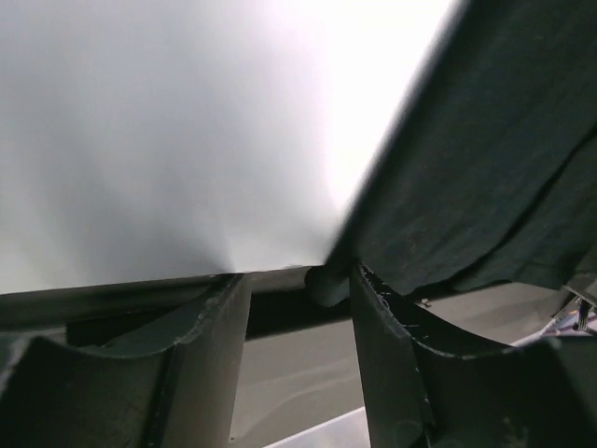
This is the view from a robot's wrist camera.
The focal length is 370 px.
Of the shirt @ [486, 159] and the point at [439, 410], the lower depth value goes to the point at [439, 410].
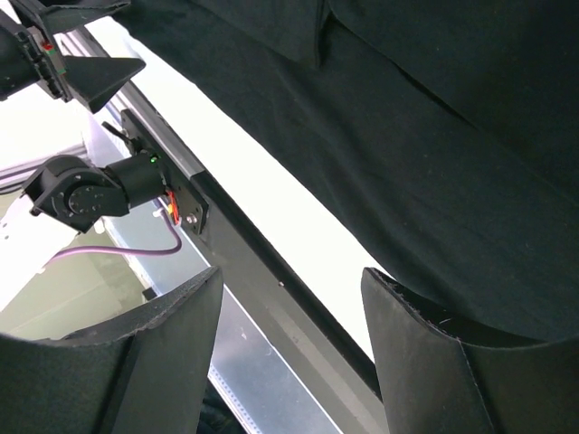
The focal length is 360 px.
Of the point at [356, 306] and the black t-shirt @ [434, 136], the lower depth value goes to the black t-shirt @ [434, 136].
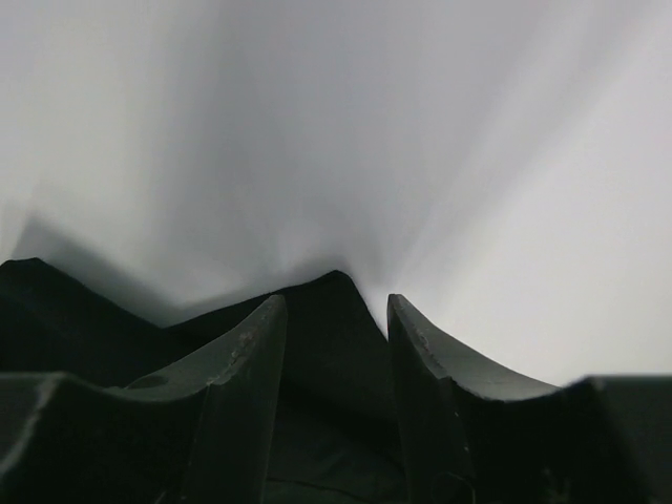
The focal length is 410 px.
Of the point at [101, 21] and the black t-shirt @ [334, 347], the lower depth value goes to the point at [101, 21].
